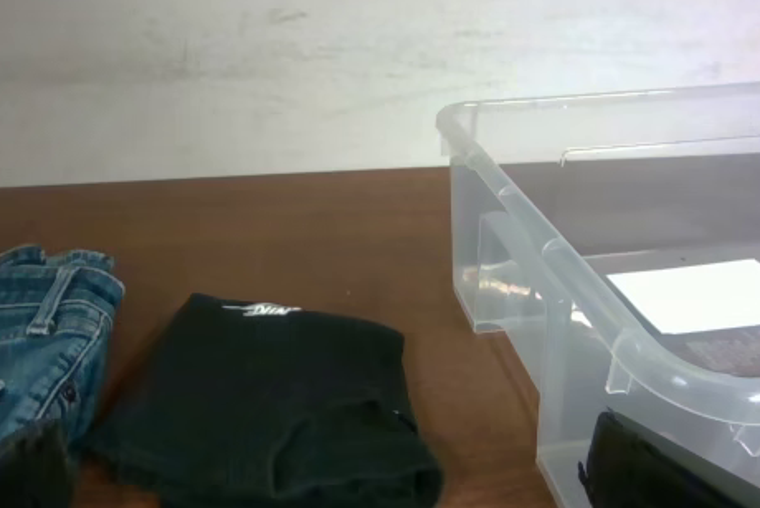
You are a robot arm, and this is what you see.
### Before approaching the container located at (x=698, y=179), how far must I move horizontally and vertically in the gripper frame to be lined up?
11.1 inches right; 2.3 inches down

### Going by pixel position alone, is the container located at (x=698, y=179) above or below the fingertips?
above

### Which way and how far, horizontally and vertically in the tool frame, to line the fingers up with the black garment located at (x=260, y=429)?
1.5 inches left; 4.9 inches down

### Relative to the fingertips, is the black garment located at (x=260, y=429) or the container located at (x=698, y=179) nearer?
the black garment

